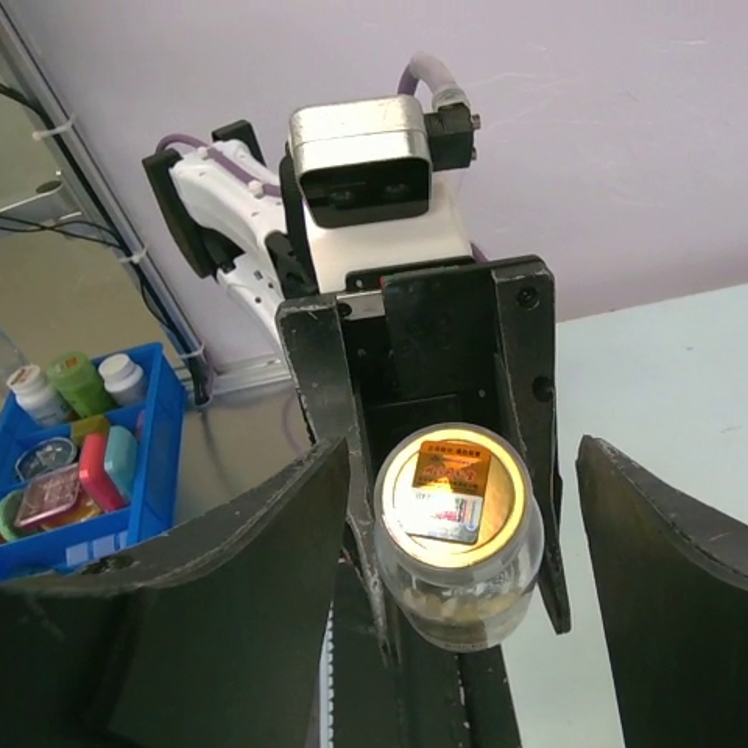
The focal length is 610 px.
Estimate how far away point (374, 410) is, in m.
0.240
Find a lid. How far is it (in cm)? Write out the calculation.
Location: (454, 490)
Endpoints: (379, 496), (529, 496)
Span in pixels = 529 - 379 = 150 px
True span ≈ 3.7 cm
Distance from the camera = focal length * true span / span in pixels = 610 * 3.7 / 150 = 15.0 cm
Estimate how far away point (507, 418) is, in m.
0.231
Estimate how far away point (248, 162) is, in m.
0.448
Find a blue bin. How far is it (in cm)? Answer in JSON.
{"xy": [63, 549], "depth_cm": 64.9}
